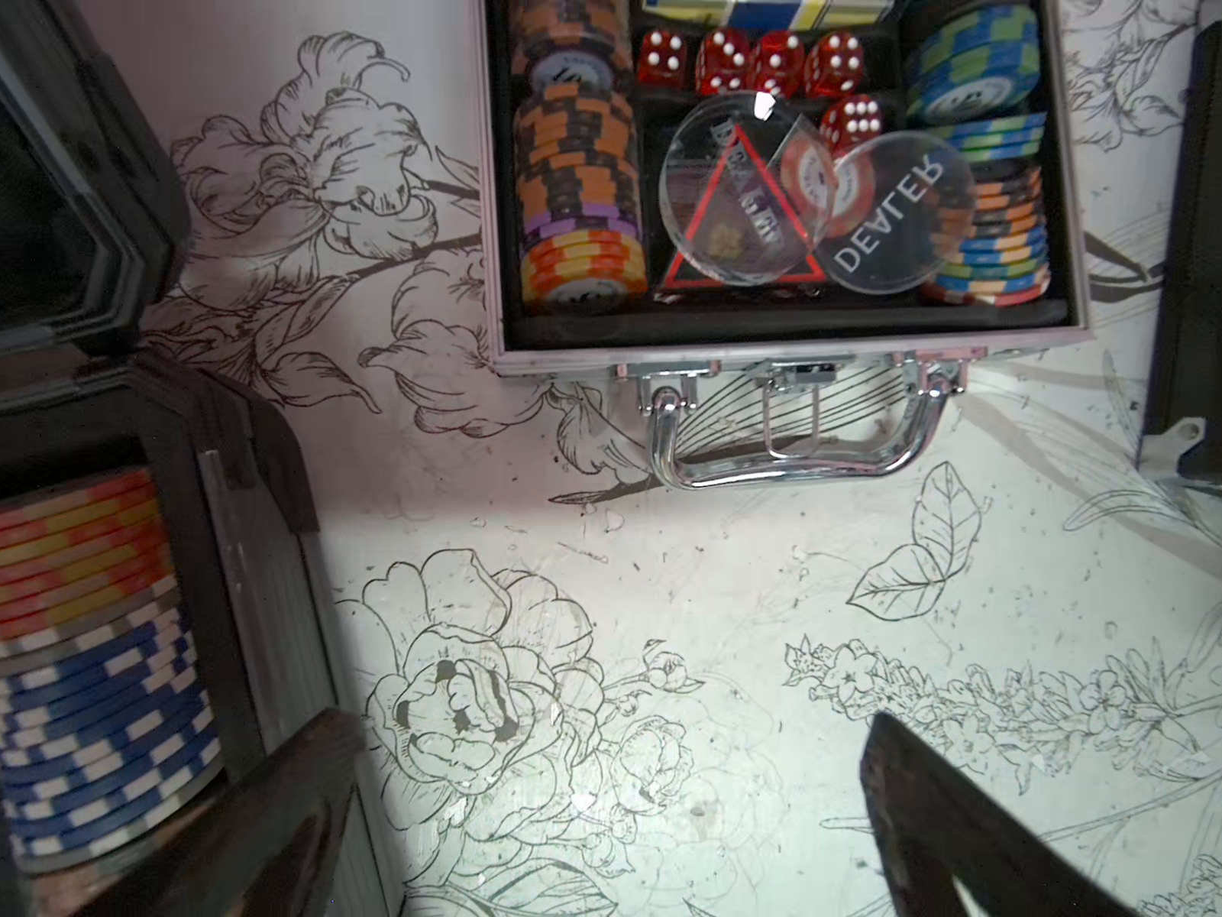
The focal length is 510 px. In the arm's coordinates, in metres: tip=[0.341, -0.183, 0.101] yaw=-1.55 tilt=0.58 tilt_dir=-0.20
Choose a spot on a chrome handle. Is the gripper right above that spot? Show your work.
Chrome handle: at (830, 463)
Where the gripper would land: (576, 625)
Error right in the image ≈ 0.091 m
Error up in the image ≈ 0.054 m
Image right, in the arm's axes = (cos(yaw), sin(yaw)) = (cos(-1.55), sin(-1.55)) = (0.021, -1.000)
Image up, in the arm's axes = (-sin(yaw), cos(yaw)) = (1.000, 0.021)
Move = error right × image right + error up × image up = 0.091 × (0.021, -1.000) + 0.054 × (1.000, 0.021) = (0.056, -0.090) m
New position = tip + move = (0.341, -0.183) + (0.056, -0.090) = (0.397, -0.273) m
Distance to move = √(0.056² + (-0.090)²) = 0.106 m
Lined up (within 0.02 m)? 0.106 ≥ 0.02, so no
